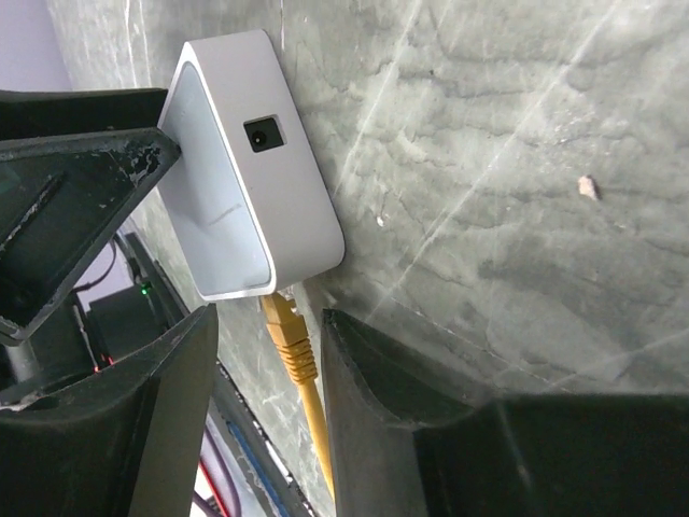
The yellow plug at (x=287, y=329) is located 0.3 inches from the end effector's fingertips.
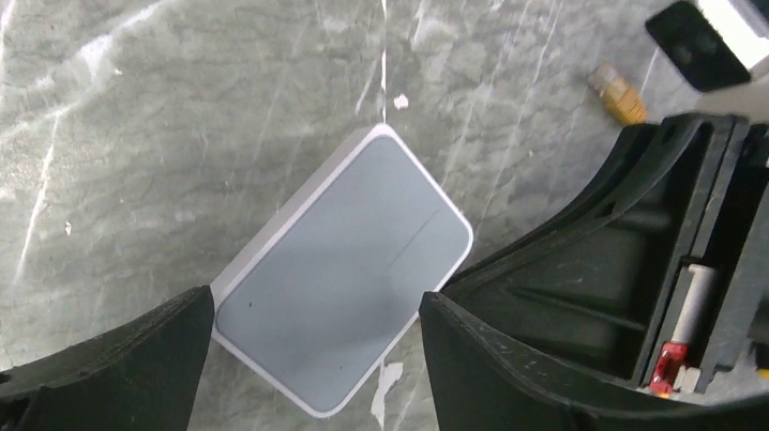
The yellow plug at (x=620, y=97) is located 8.5 inches from the end effector's fingertips.
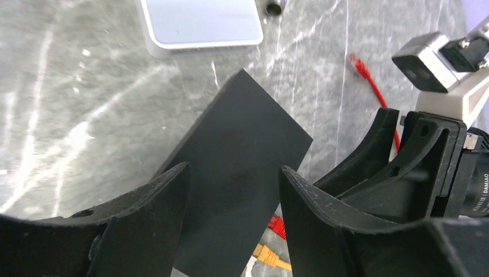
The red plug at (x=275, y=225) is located 4.5 inches from the end effector's fingertips.
